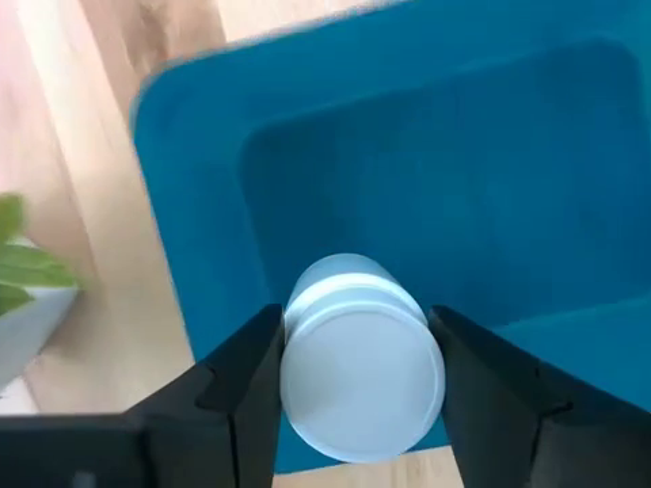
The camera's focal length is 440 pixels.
Q: Is the spot at pixel x=3, y=273 in front of the spot at pixel x=646, y=180, as seen from the camera?
A: Yes.
Q: Is the spot at pixel x=629, y=83 in front of the spot at pixel x=12, y=84, as seen from the camera?
A: Yes.
Q: How much is the distance from the spot at pixel x=612, y=254 to the spot at pixel x=3, y=273? Measure in cm. Tell me briefly.
A: Straight line: 22 centimetres.
Q: In the actual world, the spot at pixel x=12, y=84 is how far from the spot at pixel x=91, y=38? Measure in cm. Tell me briefly.
A: 5 centimetres
Q: How far does the camera sit from the spot at pixel x=91, y=38? Measure in cm. Tell me briefly.
A: Estimated at 20 centimetres.
Q: Checking: how far is the spot at pixel x=629, y=83 from the spot at pixel x=578, y=167? Measure in cm. Tell me briefly.
A: About 4 centimetres.
